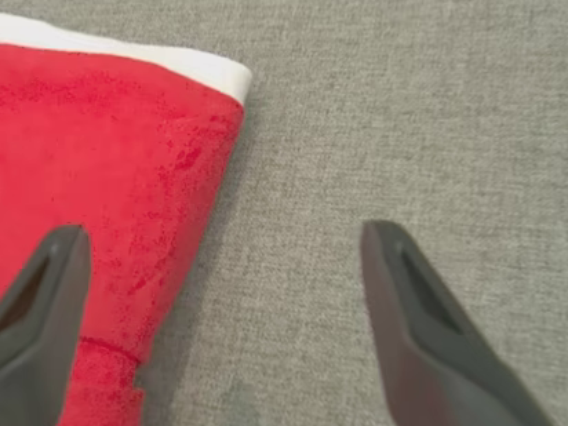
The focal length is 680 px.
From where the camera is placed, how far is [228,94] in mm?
174

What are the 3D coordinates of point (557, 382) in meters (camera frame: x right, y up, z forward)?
(0.055, -0.035, 0.148)

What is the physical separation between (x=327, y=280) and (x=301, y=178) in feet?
0.098

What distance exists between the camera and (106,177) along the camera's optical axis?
16.3cm

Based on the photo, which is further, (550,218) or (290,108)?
(290,108)

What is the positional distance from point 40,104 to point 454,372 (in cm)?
13.1

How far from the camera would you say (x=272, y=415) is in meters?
0.157

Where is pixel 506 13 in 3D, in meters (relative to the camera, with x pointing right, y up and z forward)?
(0.061, 0.055, 0.194)

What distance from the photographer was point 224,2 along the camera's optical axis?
0.219 metres

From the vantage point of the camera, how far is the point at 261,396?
0.520 feet

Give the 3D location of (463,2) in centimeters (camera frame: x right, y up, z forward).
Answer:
(5.0, 6.0, 19.8)

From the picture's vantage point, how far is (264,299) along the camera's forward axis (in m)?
0.169

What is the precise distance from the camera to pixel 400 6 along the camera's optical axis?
0.203 meters

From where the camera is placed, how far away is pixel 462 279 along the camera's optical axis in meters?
0.161

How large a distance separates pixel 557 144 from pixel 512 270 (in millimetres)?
35

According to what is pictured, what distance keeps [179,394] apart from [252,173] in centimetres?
6.2

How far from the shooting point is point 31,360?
8.1 centimetres

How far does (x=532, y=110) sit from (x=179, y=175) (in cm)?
8.9

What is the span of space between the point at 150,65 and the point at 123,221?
0.144 ft

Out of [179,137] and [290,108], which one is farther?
[290,108]
